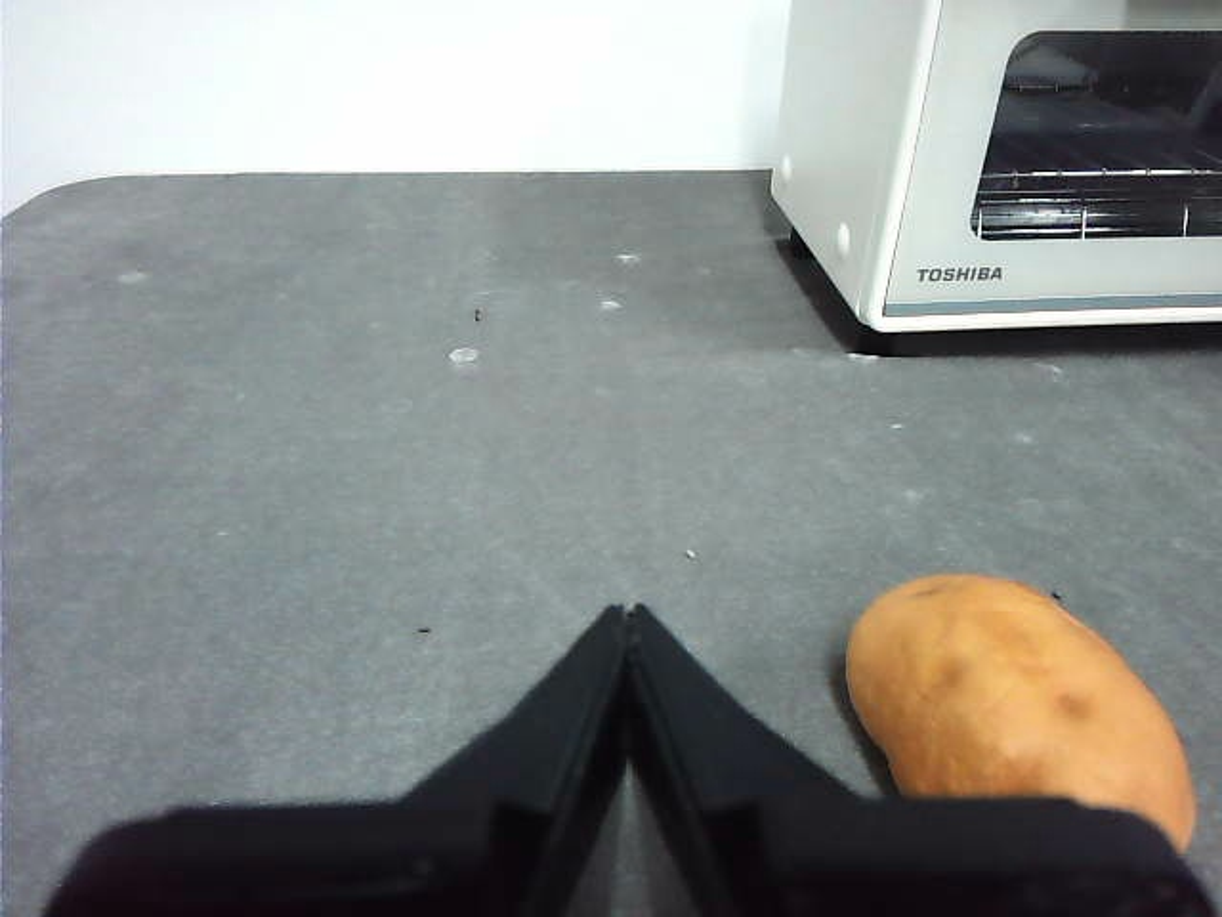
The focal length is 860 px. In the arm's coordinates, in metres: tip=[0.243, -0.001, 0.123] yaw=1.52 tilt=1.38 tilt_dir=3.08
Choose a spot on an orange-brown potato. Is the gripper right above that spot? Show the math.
Orange-brown potato: pixel (1012, 705)
Where the gripper would land: below the image
Error right in the image ≈ 0.087 m
Error up in the image ≈ 0.047 m
Image right, in the arm's axes = (cos(yaw), sin(yaw)) = (cos(1.52), sin(1.52)) = (0.051, 0.999)
Image up, in the arm's axes = (-sin(yaw), cos(yaw)) = (-0.999, 0.051)
Move = error right · image right + error up · image up = 0.087 · (0.051, 0.999) + 0.047 · (-0.999, 0.051) = (-0.043, 0.089) m
New position = tip + move = (0.243, -0.001) + (-0.043, 0.089) = (0.200, 0.088) m
Distance to move = √((-0.043)² + 0.089²) = 0.099 m
Lined up (within 0.02 m)? 0.099 ≥ 0.02, so no
